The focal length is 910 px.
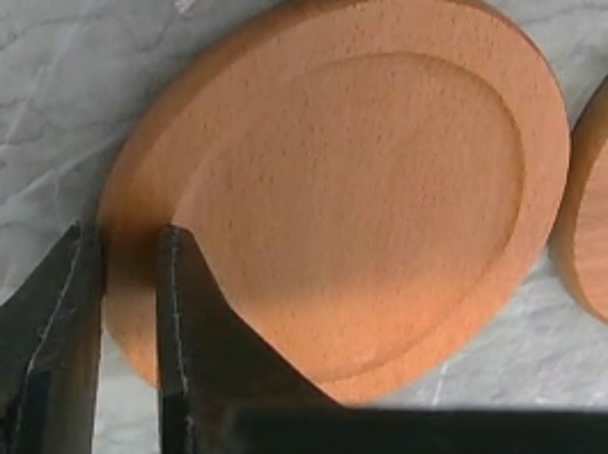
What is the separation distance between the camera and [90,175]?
142mm

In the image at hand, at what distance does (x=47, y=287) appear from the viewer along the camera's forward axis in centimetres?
11.1

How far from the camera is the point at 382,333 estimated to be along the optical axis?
0.601ft

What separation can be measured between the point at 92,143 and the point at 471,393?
0.387 ft

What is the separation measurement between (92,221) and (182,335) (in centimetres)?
5.6

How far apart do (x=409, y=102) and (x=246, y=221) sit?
3.4 cm

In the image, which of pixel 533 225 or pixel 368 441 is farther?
pixel 533 225

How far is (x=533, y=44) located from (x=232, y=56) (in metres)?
0.055

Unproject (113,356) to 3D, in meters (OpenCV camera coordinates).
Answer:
(-0.035, 0.024, 0.167)

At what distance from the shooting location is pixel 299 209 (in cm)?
15.7

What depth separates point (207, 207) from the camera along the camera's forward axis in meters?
0.148

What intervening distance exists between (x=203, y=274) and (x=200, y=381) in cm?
3.6

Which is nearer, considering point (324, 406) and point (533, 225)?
point (324, 406)

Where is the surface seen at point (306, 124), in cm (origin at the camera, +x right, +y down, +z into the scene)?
(0.0, -1.7, 14.7)

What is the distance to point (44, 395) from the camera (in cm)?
8.4

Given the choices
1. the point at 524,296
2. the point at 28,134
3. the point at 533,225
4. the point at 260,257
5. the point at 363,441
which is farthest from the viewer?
the point at 524,296

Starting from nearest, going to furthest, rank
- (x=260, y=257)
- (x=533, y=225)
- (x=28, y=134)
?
(x=28, y=134) → (x=260, y=257) → (x=533, y=225)

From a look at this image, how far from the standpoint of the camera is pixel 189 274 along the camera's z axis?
0.391ft

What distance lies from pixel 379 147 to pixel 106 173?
0.046m

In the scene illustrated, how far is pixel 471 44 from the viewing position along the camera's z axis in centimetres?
15.0

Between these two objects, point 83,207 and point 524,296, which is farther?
point 524,296

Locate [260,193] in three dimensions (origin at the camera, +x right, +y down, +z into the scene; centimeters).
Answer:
(-0.7, -0.6, 15.1)

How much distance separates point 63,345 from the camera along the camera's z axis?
0.096m
